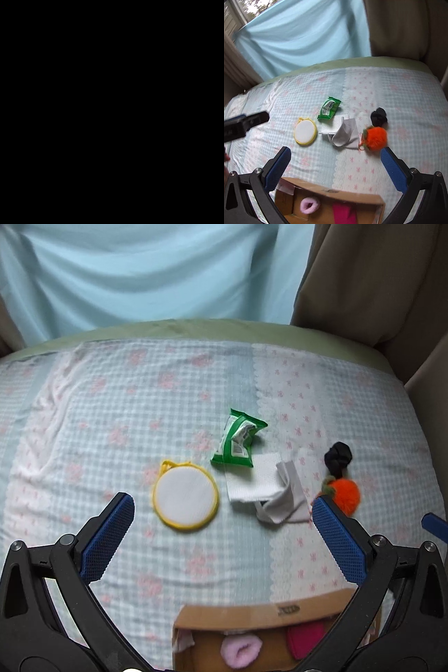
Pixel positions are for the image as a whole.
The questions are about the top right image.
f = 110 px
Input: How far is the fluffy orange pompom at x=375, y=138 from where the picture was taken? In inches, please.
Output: Approx. 11.0 in.
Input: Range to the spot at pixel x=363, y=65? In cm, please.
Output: Approx. 52.4 cm.
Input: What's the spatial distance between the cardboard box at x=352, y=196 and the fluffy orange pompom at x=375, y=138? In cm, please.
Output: Approx. 17.6 cm.
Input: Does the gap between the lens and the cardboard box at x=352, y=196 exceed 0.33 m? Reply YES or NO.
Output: NO.
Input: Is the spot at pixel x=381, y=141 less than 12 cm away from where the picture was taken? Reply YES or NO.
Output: NO.
